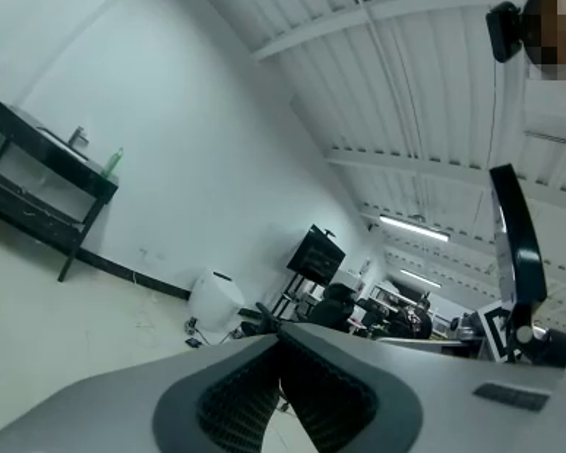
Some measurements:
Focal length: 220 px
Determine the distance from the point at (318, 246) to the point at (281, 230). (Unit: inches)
It comes to 22.6 in.
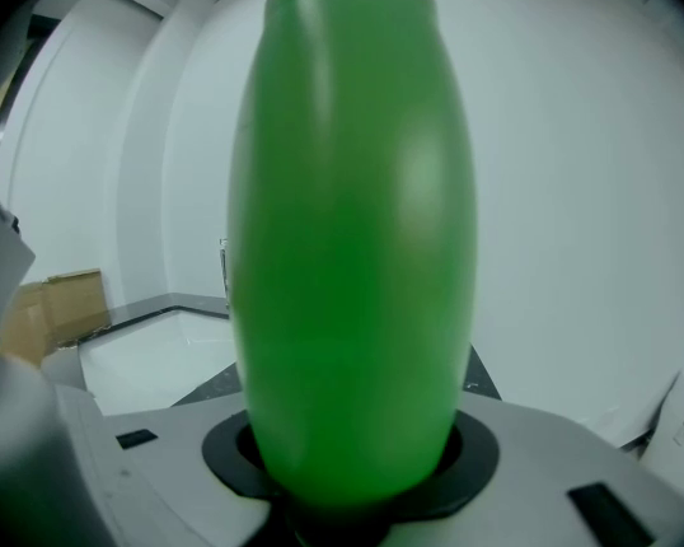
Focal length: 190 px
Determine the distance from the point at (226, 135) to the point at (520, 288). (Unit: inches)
It comes to 33.7 in.
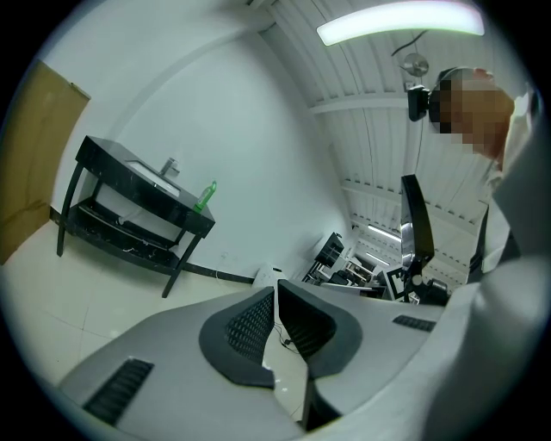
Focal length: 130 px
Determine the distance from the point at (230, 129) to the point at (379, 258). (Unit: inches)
It comes to 244.8 in.
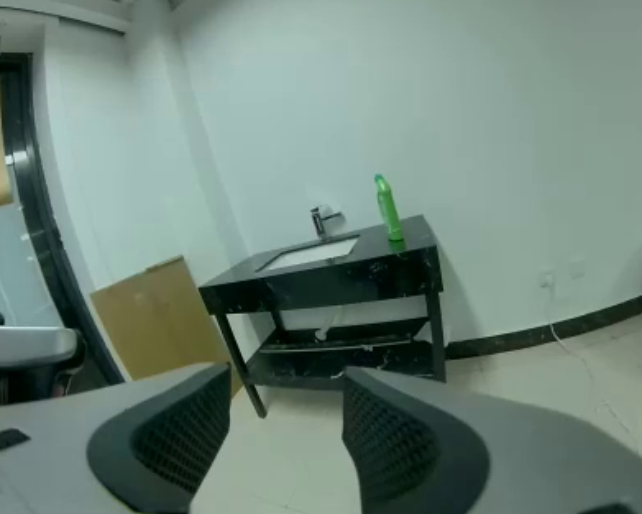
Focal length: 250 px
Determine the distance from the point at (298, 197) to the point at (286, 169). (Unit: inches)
It comes to 6.3 in.
